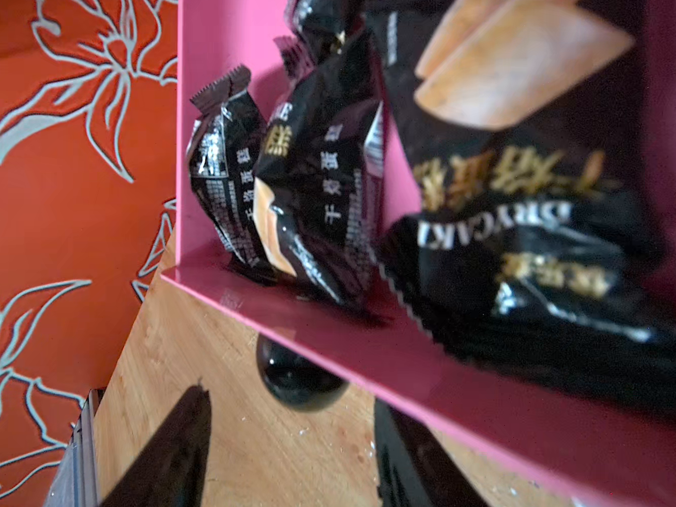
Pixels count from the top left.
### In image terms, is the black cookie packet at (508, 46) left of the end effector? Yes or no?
no

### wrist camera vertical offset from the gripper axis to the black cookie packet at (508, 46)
That's 8.5 centimetres up, gripper frame.

